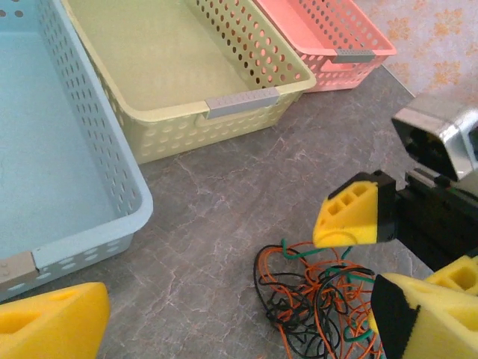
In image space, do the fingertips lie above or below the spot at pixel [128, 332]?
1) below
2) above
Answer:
2
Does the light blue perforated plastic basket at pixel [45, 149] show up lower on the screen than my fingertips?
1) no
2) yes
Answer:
1
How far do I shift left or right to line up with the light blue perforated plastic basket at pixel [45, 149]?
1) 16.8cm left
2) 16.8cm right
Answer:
1
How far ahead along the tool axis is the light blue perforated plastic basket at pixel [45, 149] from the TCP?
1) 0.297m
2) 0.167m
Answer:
2
